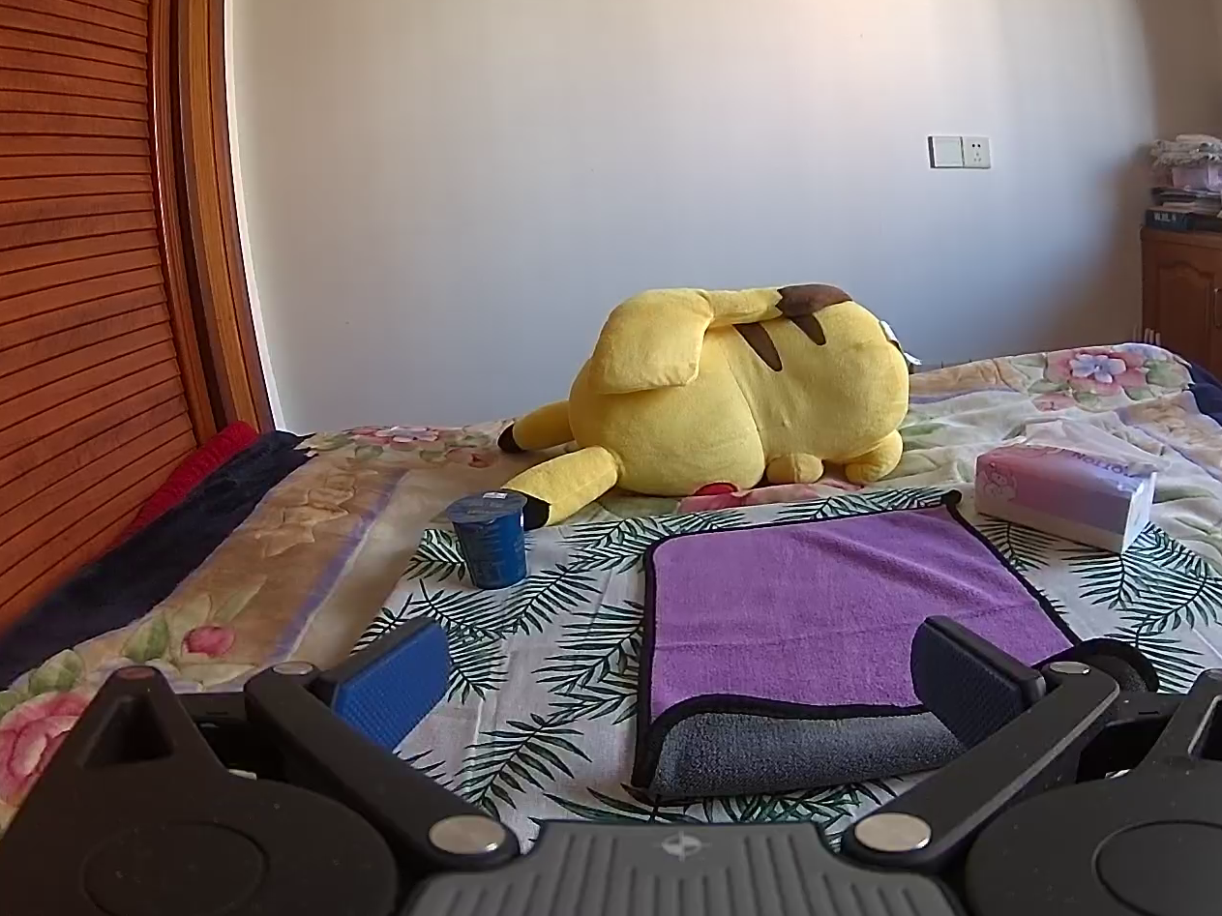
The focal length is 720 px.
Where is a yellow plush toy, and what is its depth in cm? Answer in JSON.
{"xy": [697, 391], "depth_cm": 73.6}
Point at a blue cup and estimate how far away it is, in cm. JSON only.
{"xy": [487, 521], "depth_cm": 54.3}
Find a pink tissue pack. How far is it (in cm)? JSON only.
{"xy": [1089, 500], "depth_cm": 52.1}
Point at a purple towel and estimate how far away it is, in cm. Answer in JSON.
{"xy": [777, 626], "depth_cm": 47.3}
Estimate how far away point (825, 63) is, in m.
1.539
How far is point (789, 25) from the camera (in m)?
1.508
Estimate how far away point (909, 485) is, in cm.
74.9
